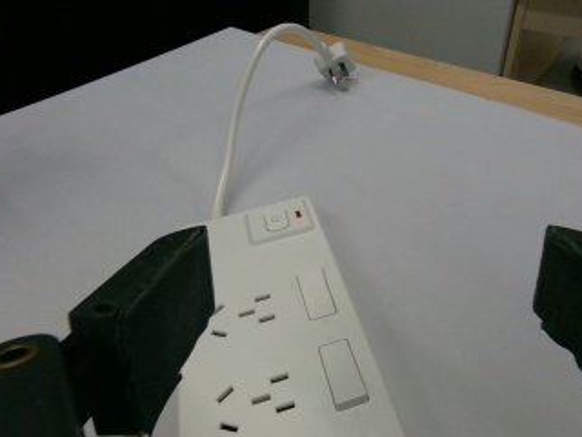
**Benchmarked against the plug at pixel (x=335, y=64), is the power strip farther or closer from the viewer's standpoint?**
Closer

**Compared with 5 cm, is the plug wider? Reply YES or NO.**
NO

**With the gripper camera view in mind, would the switch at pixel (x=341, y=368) be wider than 2.3 cm? Reply YES or NO.**
NO

